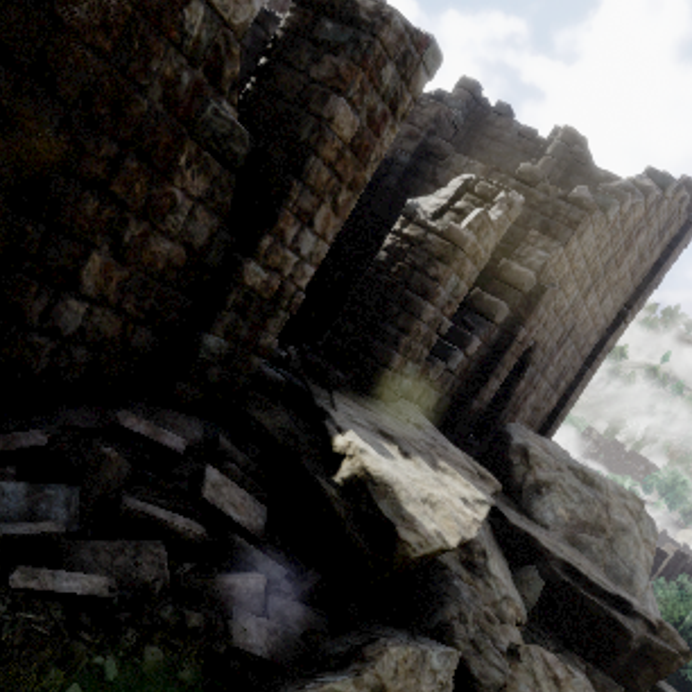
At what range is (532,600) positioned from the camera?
14.0m

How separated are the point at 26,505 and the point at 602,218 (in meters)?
16.3

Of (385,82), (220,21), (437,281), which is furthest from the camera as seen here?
(437,281)

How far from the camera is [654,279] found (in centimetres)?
2564

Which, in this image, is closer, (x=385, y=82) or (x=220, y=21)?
(x=220, y=21)

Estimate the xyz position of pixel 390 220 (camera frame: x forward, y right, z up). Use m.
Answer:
(19.86, 1.17, 3.08)

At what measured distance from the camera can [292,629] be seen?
695cm

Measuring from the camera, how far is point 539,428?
2564 cm

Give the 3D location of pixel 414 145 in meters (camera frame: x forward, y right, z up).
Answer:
(19.67, 1.77, 4.85)

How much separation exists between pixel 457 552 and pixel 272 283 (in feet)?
18.7

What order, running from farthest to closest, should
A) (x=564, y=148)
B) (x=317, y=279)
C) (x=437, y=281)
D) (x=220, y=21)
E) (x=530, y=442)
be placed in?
(x=564, y=148) > (x=317, y=279) > (x=530, y=442) > (x=437, y=281) > (x=220, y=21)

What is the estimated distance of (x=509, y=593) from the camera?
12282 mm

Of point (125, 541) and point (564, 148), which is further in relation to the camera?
point (564, 148)

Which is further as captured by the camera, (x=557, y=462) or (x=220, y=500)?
(x=557, y=462)

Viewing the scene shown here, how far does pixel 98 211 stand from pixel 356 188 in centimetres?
351

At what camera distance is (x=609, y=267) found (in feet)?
71.8

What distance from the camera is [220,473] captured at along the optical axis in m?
7.54

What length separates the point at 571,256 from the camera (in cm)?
1847

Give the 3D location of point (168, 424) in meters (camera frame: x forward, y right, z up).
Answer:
(8.22, -2.02, -0.94)

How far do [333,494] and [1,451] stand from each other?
11.3 ft

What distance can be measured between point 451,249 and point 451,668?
7.30m

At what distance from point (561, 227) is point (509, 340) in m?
2.92

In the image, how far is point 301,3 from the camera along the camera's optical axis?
29.7 ft
